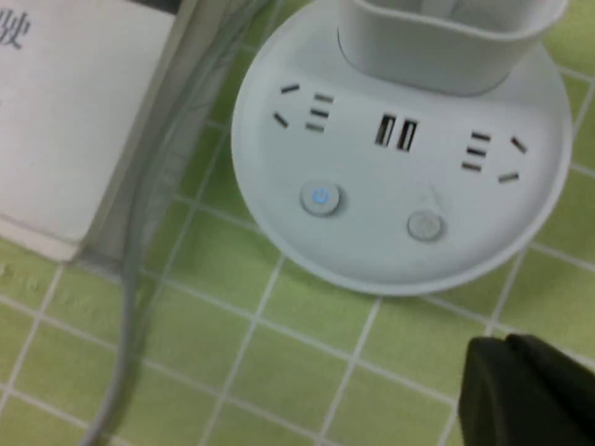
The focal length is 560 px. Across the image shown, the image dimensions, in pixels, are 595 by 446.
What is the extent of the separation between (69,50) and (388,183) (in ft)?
0.500

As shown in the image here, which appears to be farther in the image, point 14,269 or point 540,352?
point 14,269

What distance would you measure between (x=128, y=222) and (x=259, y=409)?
0.365ft

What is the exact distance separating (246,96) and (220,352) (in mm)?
125

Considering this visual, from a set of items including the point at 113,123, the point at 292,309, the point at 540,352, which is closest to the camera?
the point at 540,352

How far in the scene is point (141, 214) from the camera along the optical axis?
268 mm

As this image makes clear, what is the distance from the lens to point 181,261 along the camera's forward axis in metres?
0.278

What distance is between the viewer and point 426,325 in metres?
0.275

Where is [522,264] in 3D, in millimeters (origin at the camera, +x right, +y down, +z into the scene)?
(110, 20, 276)

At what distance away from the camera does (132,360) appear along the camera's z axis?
0.909ft

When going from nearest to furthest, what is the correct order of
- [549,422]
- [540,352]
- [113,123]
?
[549,422] → [540,352] → [113,123]

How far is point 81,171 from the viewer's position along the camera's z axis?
0.791ft

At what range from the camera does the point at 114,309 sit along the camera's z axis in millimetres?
276

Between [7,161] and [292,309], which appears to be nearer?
[7,161]

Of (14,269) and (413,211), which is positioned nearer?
(413,211)

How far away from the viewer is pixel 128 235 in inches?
10.47

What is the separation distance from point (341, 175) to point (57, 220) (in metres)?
0.124

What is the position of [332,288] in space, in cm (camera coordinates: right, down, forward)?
(1.7, 3.2, 27.7)

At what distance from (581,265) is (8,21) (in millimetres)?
289

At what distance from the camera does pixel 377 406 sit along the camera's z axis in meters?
0.274

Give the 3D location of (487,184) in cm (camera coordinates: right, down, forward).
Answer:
(8.2, -1.7, 24.6)

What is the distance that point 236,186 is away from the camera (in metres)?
0.282

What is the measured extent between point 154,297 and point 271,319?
0.059 meters
